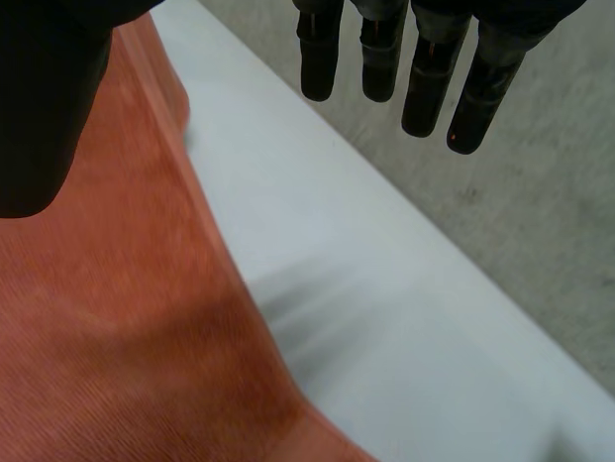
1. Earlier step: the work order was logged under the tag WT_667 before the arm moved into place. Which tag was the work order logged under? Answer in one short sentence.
The work order was logged under the tag WT_667.
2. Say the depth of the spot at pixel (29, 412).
~18.1 centimetres
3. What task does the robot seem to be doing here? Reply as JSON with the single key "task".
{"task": "handling a cloth on a table"}
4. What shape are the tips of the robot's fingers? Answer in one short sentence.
The fingertips are rounded.
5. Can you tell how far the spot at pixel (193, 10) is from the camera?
~77.4 centimetres
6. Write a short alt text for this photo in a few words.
Robot hand above reddish-orange cloth on white surface
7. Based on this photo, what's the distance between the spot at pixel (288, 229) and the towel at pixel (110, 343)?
~20.5 centimetres
